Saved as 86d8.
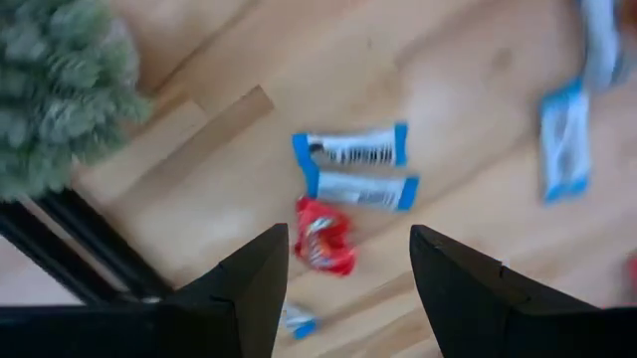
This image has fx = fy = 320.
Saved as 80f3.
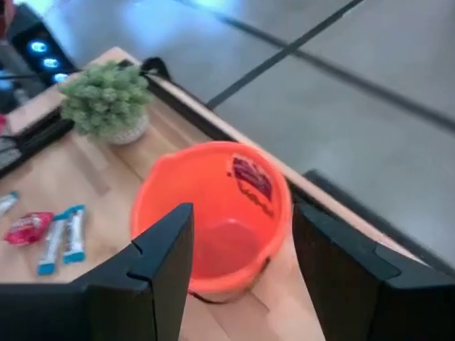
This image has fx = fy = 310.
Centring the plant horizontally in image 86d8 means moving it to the right.
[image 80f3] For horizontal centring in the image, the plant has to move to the right.
